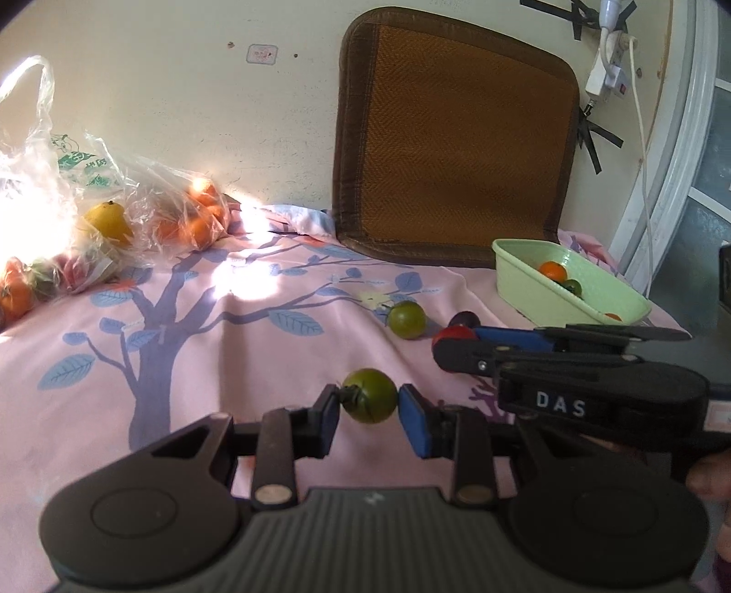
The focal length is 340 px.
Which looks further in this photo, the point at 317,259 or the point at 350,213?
the point at 350,213

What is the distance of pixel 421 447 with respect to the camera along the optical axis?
105 millimetres

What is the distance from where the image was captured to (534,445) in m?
0.072

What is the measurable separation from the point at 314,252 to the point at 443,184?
0.637ft

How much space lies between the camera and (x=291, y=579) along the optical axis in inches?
1.44

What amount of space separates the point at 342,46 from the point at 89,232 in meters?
0.314

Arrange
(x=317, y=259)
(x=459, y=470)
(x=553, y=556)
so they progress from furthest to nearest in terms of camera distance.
1. (x=317, y=259)
2. (x=459, y=470)
3. (x=553, y=556)

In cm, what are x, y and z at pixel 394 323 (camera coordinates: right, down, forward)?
(2.0, 1.9, 23.8)

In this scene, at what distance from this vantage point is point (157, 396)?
0.154 m

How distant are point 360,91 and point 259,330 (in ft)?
0.941

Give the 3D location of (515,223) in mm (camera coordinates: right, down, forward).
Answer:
(226, -112, 477)

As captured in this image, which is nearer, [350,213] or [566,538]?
[566,538]

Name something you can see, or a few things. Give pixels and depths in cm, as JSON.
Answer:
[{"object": "brown woven cushion", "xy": [453, 136], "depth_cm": 38.6}, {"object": "dark green tomato", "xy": [369, 395], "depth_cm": 13.5}]

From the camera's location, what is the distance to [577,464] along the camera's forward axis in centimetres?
5.8

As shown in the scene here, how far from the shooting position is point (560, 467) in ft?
0.193

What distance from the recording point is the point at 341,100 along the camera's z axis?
1.121ft

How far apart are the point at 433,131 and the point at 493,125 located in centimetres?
8.7

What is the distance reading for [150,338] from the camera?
0.188 metres
